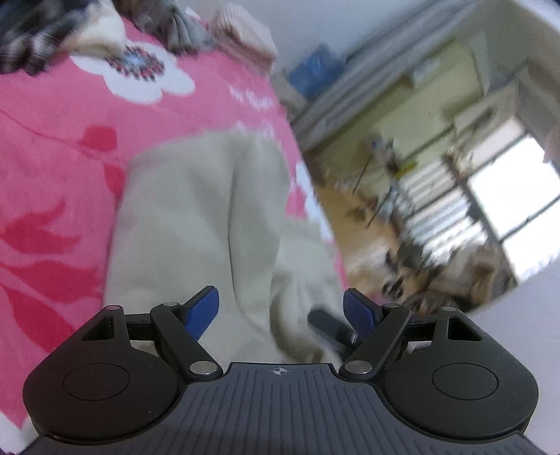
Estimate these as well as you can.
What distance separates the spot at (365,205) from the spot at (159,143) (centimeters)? 243.4 centimeters
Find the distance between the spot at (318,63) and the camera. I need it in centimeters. The spot at (318,63) sits about 153.5 centimeters away.
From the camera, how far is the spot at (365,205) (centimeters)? About 252.0 centimeters from the camera.
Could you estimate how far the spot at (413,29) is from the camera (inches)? Depth: 47.2 inches.
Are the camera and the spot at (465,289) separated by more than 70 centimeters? Yes
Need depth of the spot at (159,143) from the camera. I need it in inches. Roughly 12.1 inches.
